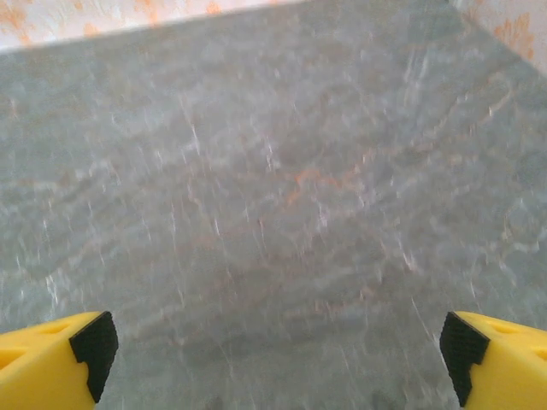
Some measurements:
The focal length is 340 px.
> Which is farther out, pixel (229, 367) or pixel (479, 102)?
pixel (479, 102)
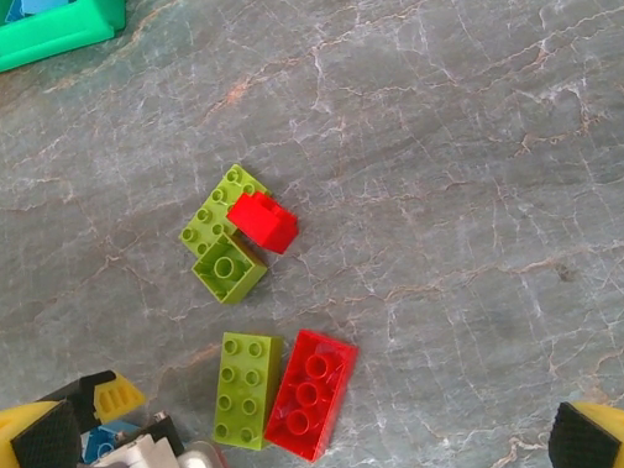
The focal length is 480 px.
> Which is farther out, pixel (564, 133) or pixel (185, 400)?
pixel (185, 400)
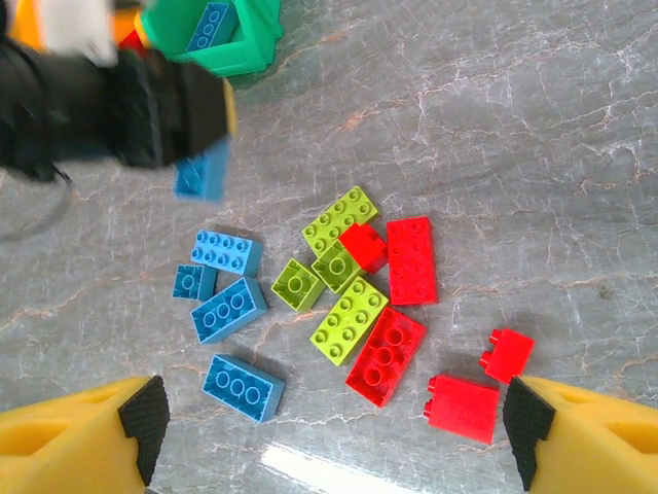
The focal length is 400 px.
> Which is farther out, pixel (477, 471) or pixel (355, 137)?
pixel (355, 137)
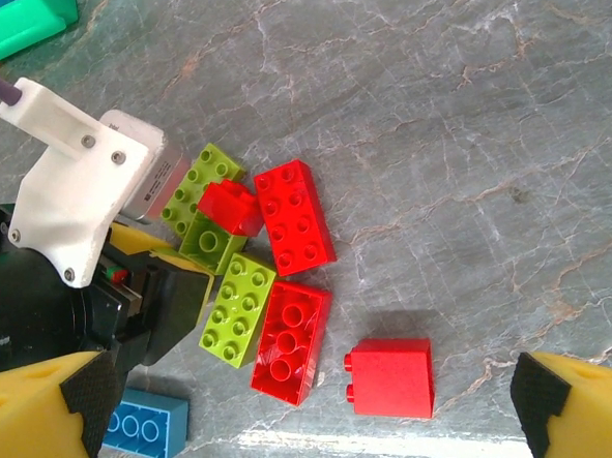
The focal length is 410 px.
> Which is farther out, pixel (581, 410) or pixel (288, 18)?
pixel (288, 18)
